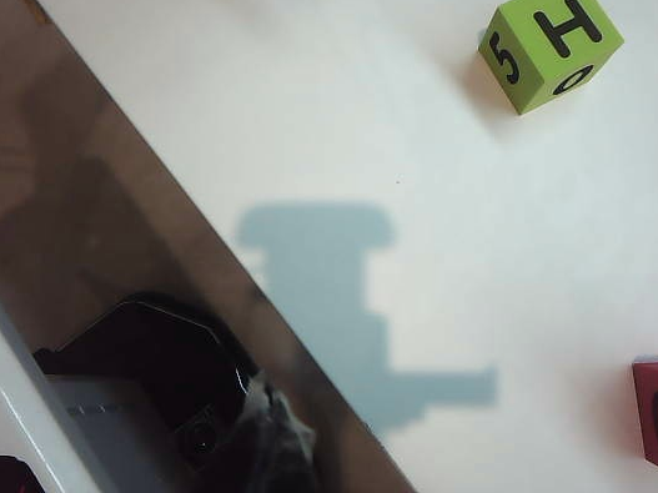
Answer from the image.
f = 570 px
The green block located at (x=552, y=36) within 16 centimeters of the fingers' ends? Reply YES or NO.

NO.

